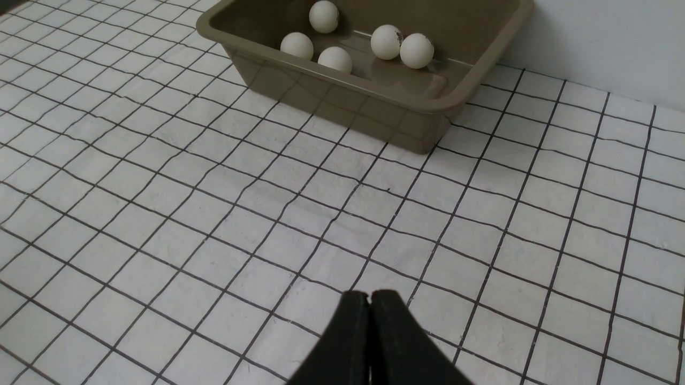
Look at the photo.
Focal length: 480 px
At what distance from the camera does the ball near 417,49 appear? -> approximately 58.1 centimeters
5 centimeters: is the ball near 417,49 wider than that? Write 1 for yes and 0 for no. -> 0
